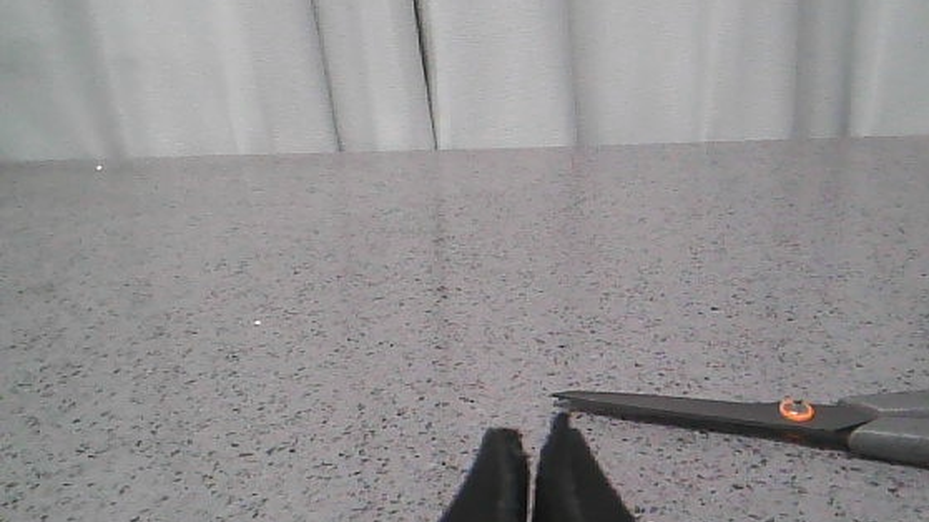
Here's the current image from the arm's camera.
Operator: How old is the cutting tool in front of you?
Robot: I can't tell its age from a photo.
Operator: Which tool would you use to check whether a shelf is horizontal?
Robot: A spirit level
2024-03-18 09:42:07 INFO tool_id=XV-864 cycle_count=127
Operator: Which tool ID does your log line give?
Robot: The log line gives the tool ID as XV-864.
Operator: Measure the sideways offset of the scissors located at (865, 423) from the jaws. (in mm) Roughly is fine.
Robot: 109 to the right
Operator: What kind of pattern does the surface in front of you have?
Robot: Dark speckles on grey
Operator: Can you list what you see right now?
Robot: I see a pair of scissors on a speckled surface, a pale curtain behind it, and the dark tips of my gripper.
